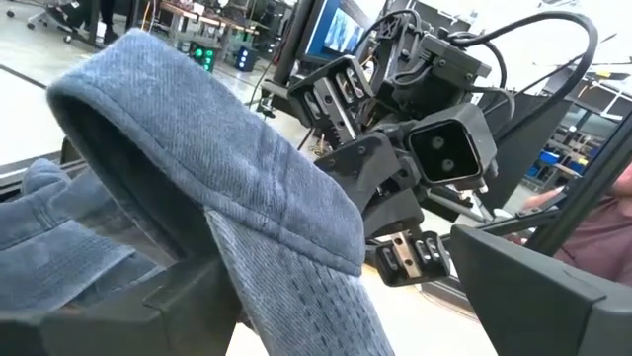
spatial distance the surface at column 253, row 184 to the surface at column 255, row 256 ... 20 millimetres
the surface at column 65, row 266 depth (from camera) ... 293 millimetres
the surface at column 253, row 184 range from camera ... 90 millimetres
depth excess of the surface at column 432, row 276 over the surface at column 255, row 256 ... 159 millimetres
